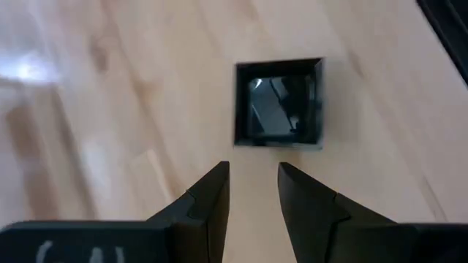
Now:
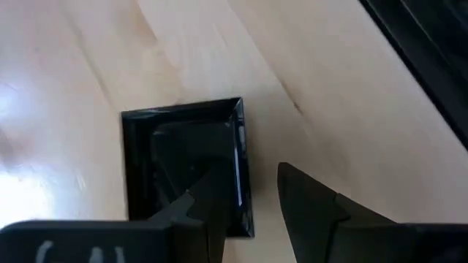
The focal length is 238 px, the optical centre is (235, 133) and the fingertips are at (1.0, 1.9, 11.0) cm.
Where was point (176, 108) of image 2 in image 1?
[274, 63]
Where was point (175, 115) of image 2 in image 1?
[272, 67]
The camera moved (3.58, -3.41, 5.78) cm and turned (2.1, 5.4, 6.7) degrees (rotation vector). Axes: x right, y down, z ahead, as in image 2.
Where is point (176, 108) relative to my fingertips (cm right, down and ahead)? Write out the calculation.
Same point in image 1: (274, 63)
Lens distortion: small
Corrected for the turn = (274, 63) rotated by (-2.1, -5.4, -6.7) degrees = (243, 70)
Parallax in x = 243 − 176 = 67 px
Pixels from centre = 243 − 235 = 8 px
Depth = (focal length × move right − pixels from centre × move ahead) / parallax = (238 × 3.58 − 8 × 5.78) / 67 = (852.04 − 46.24) / 67 = 805.8 / 67 = 12.0 cm
Right of the camera = (x − centre x) × depth / focal length = (176 − 235) × 12.0 / 238 = -3.0 cm
Down from the camera = (y − centre y) × depth / focal length = (108 − 133) × 12.0 / 238 = -1.3 cm
From the fingertips = (right, down, depth) − fingertips = (-3.0, -1.3, 12.0) − (1.0, 1.9, 11.0) = (-4.0, -3.2, 1.0) cm
Would closing now pinch that exact spot? no
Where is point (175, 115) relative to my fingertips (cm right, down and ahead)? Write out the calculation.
Same point in image 1: (272, 67)
Lens distortion: small
Corrected for the turn = (272, 67) rotated by (-2.1, -5.4, -6.7) degrees = (242, 74)
Parallax in x = 242 − 175 = 67 px
Pixels from centre = 242 − 235 = 7 px
Depth = (focal length × move right − pixels from centre × move ahead) / parallax = (238 × 3.58 − 7 × 5.78) / 67 = (852.04 − 40.46) / 67 = 811.58 / 67 = 12.1 cm
Right of the camera = (x − centre x) × depth / focal length = (175 − 235) × 12.1 / 238 = -3.1 cm
Down from the camera = (y − centre y) × depth / focal length = (115 − 133) × 12.1 / 238 = -0.9 cm
From the fingertips = (right, down, depth) − fingertips = (-3.1, -0.9, 12.1) − (1.0, 1.9, 11.0) = (-4.1, -2.8, 1.1) cm
Would closing now pinch that exact spot? no
